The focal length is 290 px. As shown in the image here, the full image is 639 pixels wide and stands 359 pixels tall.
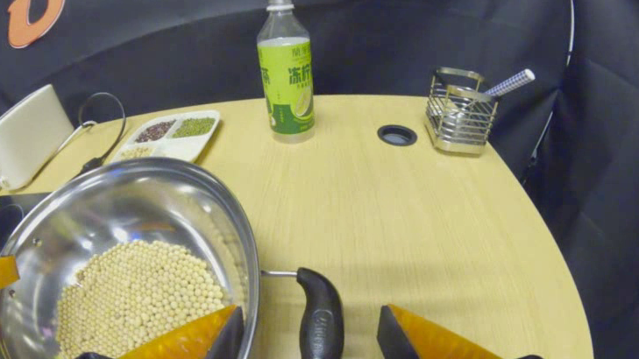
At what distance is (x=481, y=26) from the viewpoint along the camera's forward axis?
0.483 meters

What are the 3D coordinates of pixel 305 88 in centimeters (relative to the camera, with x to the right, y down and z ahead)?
(-1.6, -12.7, 33.2)

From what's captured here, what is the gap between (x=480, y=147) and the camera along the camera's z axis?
0.331 meters

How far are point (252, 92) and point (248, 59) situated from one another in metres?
0.093

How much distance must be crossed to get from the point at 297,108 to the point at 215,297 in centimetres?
26.0

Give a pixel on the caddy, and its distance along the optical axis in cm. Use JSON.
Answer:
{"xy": [461, 121], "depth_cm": 31.9}

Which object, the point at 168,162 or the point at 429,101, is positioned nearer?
the point at 168,162

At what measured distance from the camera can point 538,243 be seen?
22.4cm

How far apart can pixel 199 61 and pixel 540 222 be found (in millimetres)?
704

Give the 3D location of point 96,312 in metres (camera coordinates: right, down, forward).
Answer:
(-0.207, 0.133, 0.171)

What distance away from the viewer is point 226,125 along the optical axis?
0.429m

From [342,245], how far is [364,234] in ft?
0.081

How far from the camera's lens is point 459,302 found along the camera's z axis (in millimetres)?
186

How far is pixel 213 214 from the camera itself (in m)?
0.206

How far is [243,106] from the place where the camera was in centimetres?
48.1

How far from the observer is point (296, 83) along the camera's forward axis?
319 mm

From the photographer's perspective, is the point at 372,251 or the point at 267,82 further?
the point at 267,82

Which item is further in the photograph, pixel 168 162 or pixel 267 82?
pixel 267 82
